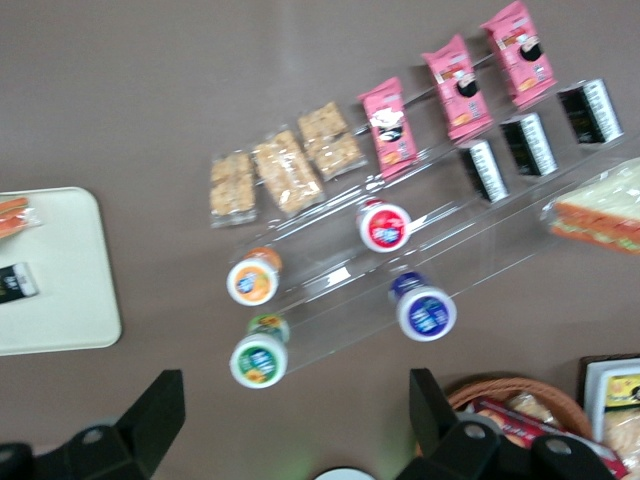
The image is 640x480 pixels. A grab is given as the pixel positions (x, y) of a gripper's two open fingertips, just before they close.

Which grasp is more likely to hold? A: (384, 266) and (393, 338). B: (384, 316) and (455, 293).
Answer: B

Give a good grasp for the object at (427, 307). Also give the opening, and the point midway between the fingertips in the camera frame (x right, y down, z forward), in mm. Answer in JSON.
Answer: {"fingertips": [[390, 325], [451, 286]], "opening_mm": 79, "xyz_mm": [105, 72, 422]}

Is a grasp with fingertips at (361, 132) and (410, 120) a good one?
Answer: Yes

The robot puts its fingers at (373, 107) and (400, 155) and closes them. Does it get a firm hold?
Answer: No

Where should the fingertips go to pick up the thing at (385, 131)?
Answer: [[364, 138], [410, 123]]

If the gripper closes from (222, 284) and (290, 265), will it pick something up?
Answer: Yes

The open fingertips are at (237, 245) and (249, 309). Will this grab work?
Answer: Yes

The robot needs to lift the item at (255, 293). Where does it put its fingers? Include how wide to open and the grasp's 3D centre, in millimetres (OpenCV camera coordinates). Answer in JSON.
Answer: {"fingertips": [[229, 259], [283, 291]], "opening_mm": 77, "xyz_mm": [-84, 44, 478]}

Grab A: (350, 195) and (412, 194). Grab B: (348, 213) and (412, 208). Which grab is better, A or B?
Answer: B

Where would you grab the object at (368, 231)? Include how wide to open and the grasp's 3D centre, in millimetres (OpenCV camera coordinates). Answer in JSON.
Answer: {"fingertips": [[359, 246], [405, 202]], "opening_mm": 76, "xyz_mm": [70, -19, 467]}

